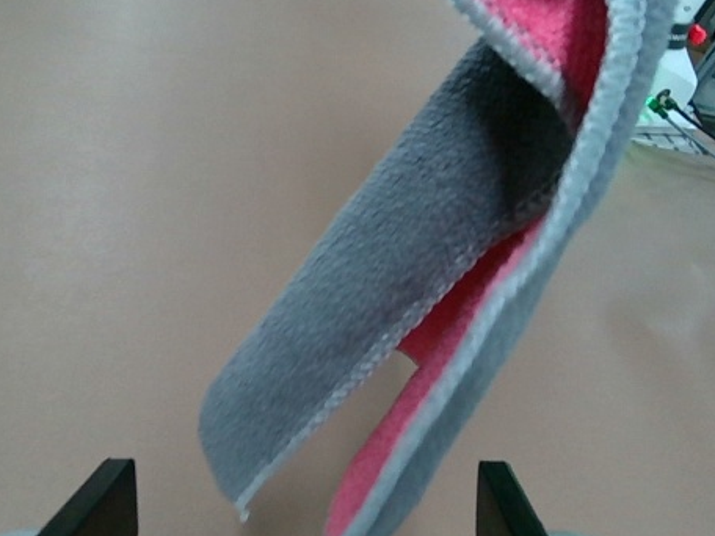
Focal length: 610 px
1. I want the one farther from the camera, point (14, 129) or point (522, 312).
point (14, 129)
2. I want the one farther from the camera, point (411, 387) or point (57, 344).
point (57, 344)
3. I want the one farther from the camera, point (325, 511) or point (457, 427).
point (325, 511)
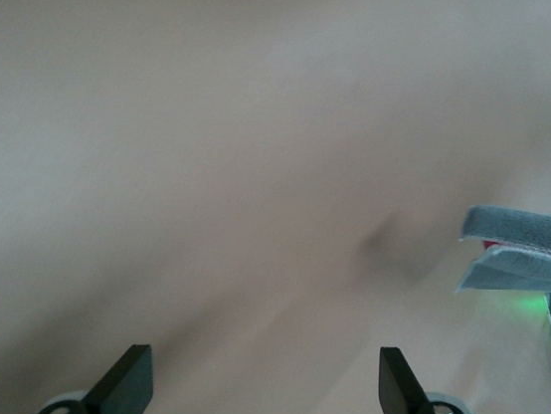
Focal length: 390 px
4. I want the one farther from the camera, point (382, 338) or point (457, 199).
point (457, 199)
5. I want the one farther from the camera, point (359, 29) or point (166, 334).
point (359, 29)
